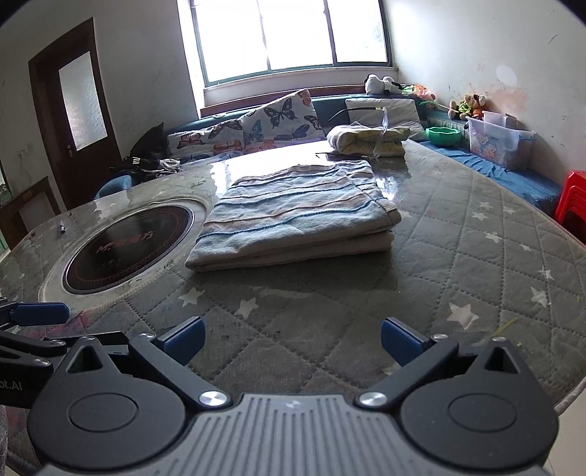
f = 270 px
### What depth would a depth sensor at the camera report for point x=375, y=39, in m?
2.30 m.

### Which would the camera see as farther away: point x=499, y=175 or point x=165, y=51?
Point x=165, y=51.

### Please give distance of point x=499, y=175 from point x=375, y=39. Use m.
2.35 m.

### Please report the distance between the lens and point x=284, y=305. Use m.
0.22 m.

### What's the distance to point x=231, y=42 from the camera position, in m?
2.20 m.

